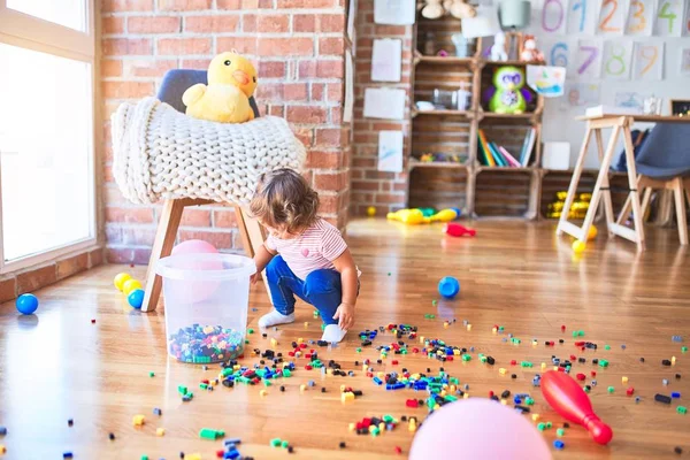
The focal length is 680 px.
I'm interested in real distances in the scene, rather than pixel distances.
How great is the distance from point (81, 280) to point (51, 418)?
1247 mm

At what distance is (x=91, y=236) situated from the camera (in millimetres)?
2695

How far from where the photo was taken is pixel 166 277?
162 centimetres

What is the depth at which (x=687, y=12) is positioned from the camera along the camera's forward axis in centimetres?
489

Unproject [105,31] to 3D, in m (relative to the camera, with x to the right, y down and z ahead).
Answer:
(-0.95, -0.78, 2.67)

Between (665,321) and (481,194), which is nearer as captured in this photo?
(665,321)

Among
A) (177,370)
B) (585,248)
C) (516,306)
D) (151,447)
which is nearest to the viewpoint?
(151,447)

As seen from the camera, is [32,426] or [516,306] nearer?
[32,426]

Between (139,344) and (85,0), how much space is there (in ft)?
4.87

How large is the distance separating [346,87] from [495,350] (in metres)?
1.48

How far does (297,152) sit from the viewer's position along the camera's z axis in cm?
207

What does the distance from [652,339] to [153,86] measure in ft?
6.59

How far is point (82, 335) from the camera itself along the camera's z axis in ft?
5.88

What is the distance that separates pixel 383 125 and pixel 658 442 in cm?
384

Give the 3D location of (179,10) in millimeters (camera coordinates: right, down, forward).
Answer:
(-643, -854, 2633)

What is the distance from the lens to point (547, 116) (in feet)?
16.6

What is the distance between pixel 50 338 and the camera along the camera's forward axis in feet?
5.74

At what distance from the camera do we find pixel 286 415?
131 cm

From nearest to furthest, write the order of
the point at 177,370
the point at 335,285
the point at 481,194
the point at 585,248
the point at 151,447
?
the point at 151,447
the point at 177,370
the point at 335,285
the point at 585,248
the point at 481,194

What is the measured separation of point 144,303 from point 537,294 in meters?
1.36

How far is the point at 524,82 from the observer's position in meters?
4.91

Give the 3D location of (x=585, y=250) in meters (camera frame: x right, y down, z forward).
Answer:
(1.25, 0.10, 3.50)

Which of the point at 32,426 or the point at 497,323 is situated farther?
the point at 497,323
